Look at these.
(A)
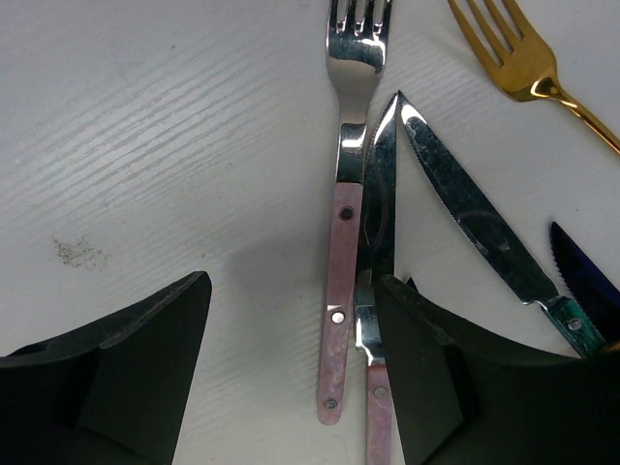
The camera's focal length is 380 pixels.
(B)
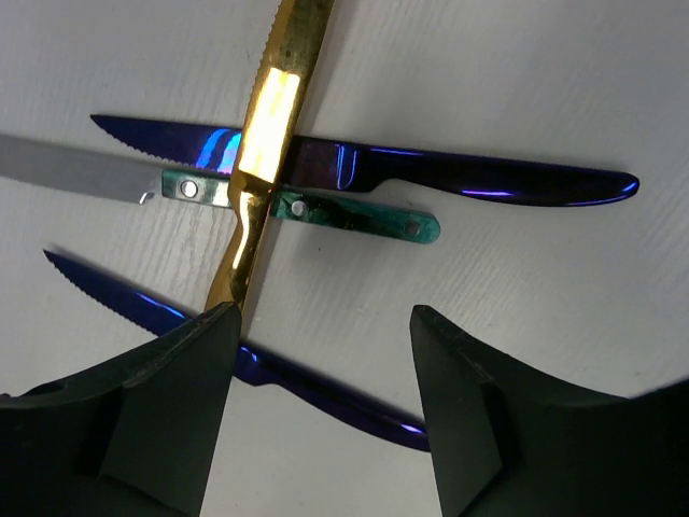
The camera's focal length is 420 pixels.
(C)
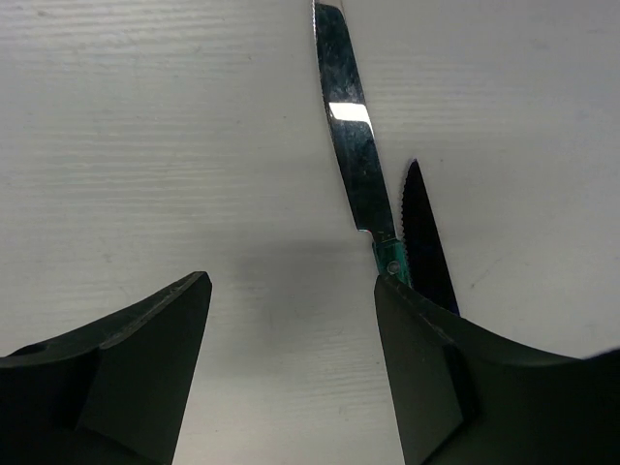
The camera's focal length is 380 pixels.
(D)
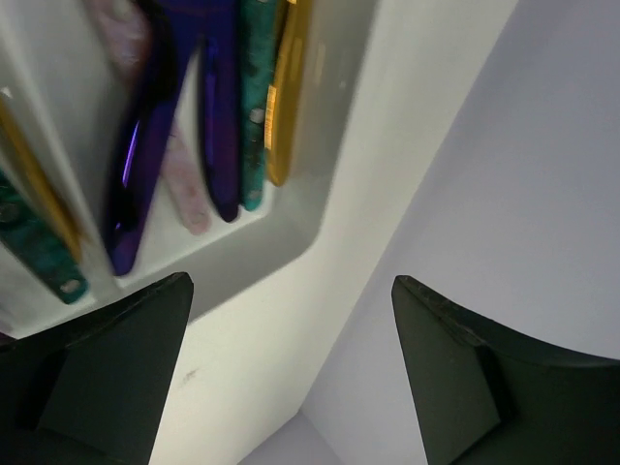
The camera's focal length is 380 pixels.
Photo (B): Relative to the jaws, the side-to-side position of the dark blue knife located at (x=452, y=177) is 4.9 centimeters right.
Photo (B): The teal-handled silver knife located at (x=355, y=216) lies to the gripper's right.
